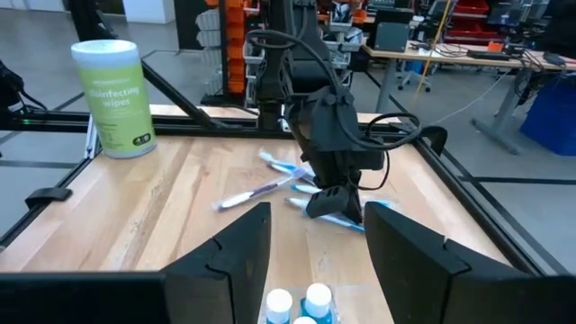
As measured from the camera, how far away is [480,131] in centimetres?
280.7

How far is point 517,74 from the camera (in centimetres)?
245.1

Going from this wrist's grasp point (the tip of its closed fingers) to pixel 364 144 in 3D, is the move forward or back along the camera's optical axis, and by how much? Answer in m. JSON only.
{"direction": "forward", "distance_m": 0.231}

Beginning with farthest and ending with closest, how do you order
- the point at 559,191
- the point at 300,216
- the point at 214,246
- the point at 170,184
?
1. the point at 559,191
2. the point at 170,184
3. the point at 300,216
4. the point at 214,246

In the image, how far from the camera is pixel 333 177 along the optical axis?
0.41 meters

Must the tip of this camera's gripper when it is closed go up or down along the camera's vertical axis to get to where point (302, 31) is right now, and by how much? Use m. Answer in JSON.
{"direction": "up", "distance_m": 0.203}

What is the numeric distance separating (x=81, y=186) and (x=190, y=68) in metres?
3.42

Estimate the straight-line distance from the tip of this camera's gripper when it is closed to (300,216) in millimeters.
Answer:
380

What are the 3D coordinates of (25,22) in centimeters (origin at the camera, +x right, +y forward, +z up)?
(-453.4, 493.4, 240.6)

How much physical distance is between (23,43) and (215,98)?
3393 millimetres

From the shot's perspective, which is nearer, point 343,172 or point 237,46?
point 343,172

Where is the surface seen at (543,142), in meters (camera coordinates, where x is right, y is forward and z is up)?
(2.346, 2.647, 0.188)

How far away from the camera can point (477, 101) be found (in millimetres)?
3516

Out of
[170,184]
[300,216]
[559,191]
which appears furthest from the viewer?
[559,191]

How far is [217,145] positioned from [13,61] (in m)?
4.30

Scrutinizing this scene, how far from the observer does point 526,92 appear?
2.46 metres

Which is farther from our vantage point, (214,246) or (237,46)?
(237,46)

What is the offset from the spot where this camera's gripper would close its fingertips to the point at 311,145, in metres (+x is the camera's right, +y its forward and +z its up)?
(0.017, 0.241, 0.040)

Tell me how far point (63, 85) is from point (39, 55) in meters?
1.27

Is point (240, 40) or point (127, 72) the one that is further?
point (240, 40)

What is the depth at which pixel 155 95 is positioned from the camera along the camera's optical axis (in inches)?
82.00

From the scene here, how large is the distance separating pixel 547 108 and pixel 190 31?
4148 millimetres

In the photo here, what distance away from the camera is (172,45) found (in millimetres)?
4488

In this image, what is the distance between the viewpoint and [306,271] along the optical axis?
393mm

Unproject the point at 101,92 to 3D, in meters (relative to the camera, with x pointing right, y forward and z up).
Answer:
(-0.335, 0.510, 0.126)

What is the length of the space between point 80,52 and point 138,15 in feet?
18.81

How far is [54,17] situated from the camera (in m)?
5.24
